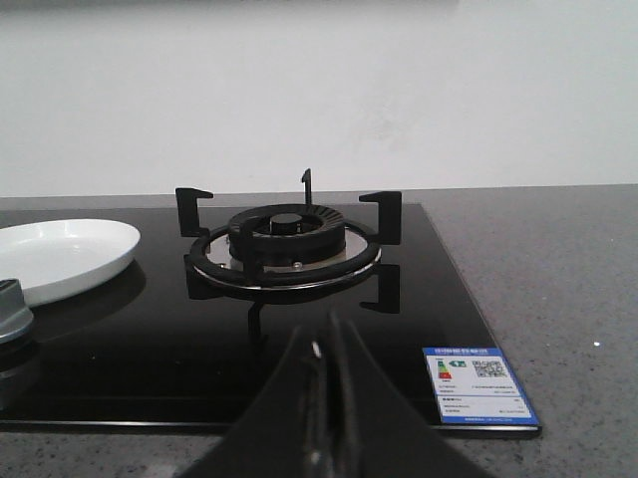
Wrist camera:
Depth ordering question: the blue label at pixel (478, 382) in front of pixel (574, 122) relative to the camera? yes
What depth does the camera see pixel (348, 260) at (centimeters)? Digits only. 41.1
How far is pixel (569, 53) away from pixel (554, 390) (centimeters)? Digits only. 52.7
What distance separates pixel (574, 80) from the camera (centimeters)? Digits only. 65.3
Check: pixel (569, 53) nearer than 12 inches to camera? no
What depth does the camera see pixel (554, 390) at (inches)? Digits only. 10.6
